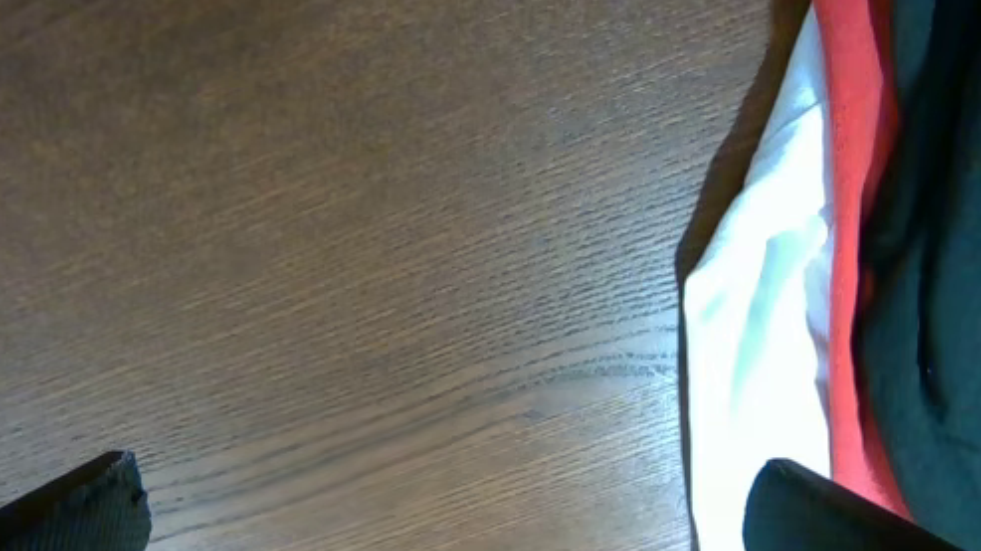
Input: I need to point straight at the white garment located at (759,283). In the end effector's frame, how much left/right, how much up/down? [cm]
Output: The gripper should go 10.2 centimeters to the right and 2.6 centimeters down.
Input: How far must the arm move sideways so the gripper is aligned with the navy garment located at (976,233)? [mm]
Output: I'd say 148 millimeters to the right.
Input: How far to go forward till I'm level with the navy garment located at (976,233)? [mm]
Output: 94 millimeters along the approach axis.
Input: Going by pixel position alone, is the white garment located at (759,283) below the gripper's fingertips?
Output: No.
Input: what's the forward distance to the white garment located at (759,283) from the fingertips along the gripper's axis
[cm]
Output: 11.7 centimeters along the approach axis.
